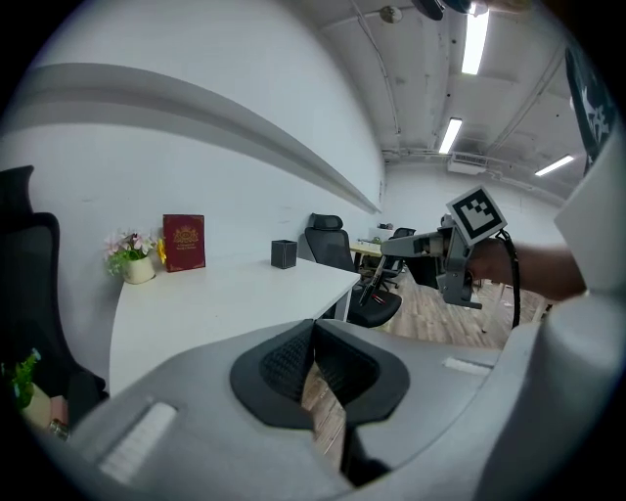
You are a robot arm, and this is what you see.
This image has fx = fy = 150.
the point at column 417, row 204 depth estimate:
3561 mm.
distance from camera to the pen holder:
626 mm.
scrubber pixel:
Scrubber not visible.
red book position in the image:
column 183, row 242
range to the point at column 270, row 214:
931 mm.
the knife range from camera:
No knife visible.
